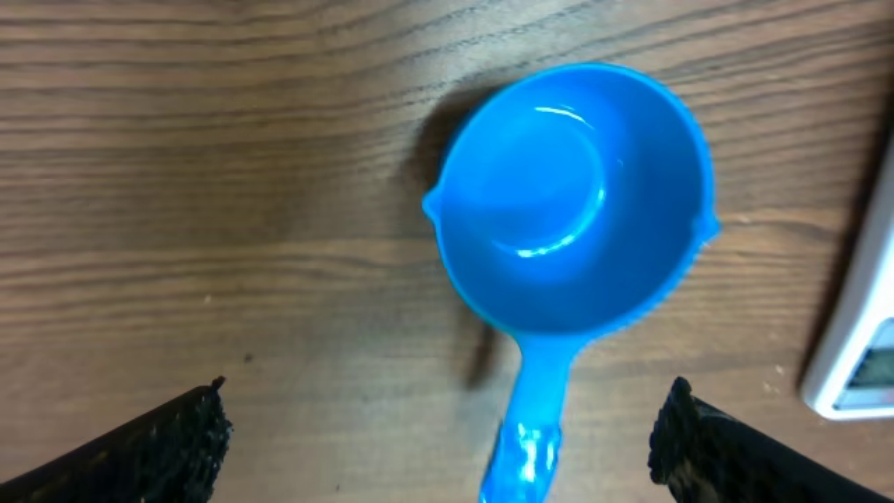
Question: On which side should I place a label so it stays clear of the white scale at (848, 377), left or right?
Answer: left

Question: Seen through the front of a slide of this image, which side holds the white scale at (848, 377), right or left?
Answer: right

